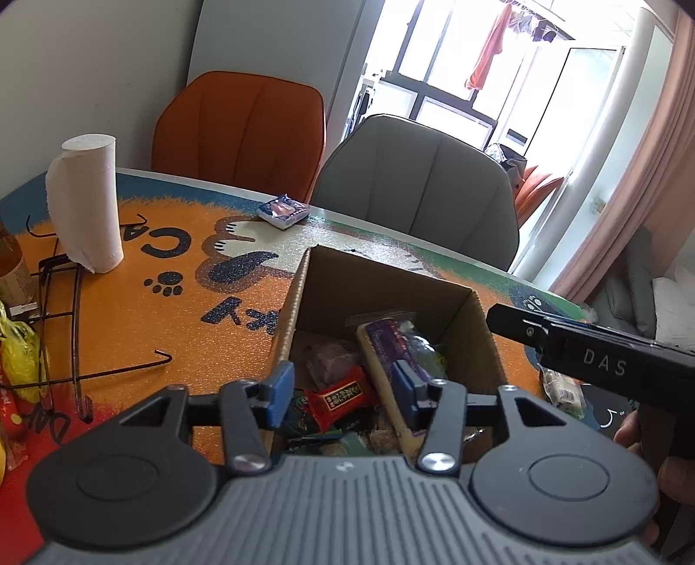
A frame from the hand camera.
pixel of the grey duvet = can't see any grey duvet
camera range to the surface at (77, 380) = 197 mm
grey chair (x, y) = (417, 186)
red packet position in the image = (342, 402)
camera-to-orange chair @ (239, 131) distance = 754 mm
